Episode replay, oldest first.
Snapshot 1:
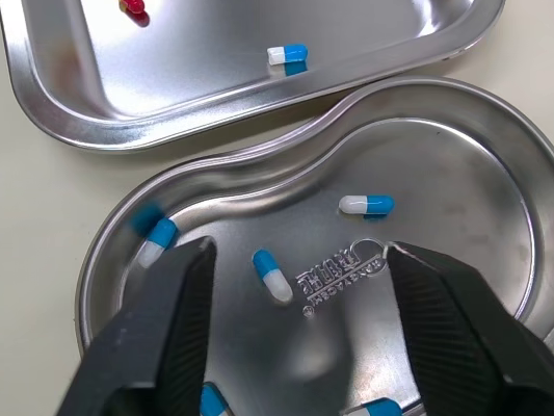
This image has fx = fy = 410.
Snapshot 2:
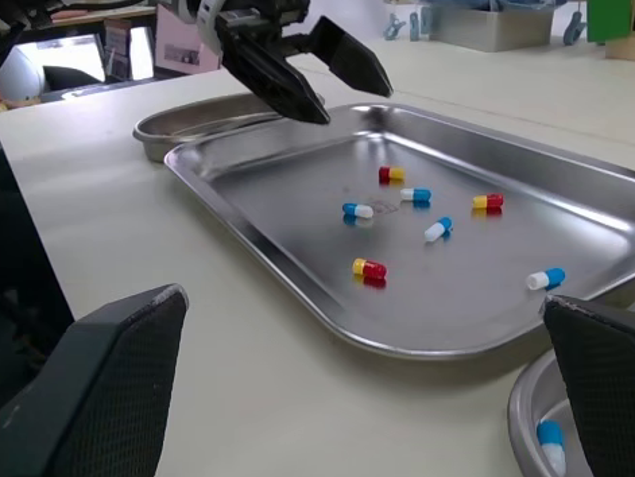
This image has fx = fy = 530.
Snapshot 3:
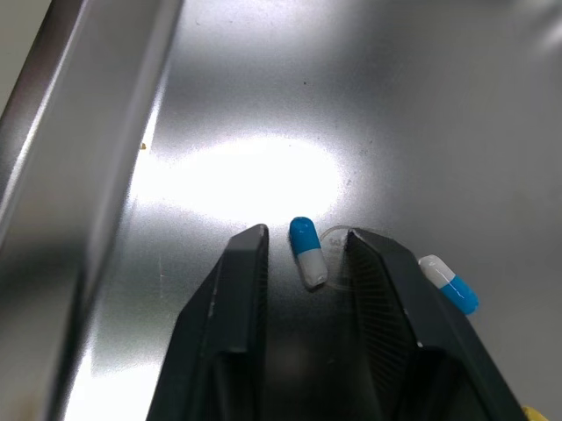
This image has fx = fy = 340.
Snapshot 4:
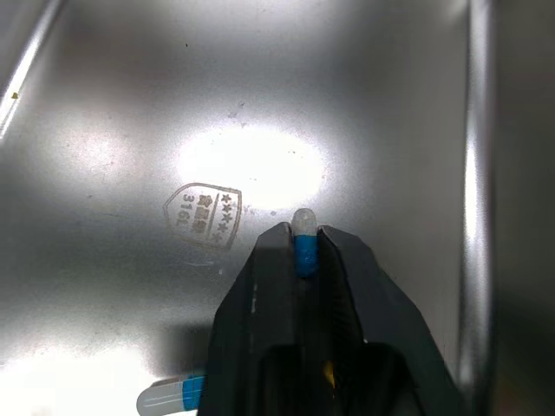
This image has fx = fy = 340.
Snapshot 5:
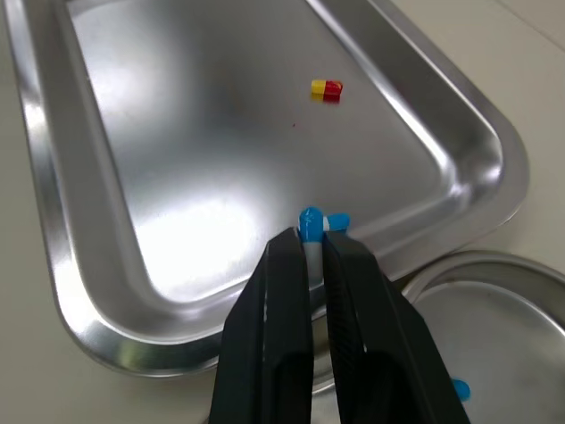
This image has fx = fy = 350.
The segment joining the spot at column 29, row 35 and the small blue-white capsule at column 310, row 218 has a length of 20 centimetres.
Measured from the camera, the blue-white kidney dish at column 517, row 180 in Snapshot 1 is 16 centimetres away.
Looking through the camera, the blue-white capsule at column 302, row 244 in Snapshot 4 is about 10 centimetres away.
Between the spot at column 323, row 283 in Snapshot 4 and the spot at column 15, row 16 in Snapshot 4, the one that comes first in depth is the spot at column 323, row 283 in Snapshot 4.
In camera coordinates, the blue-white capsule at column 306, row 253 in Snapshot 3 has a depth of 10 centimetres.
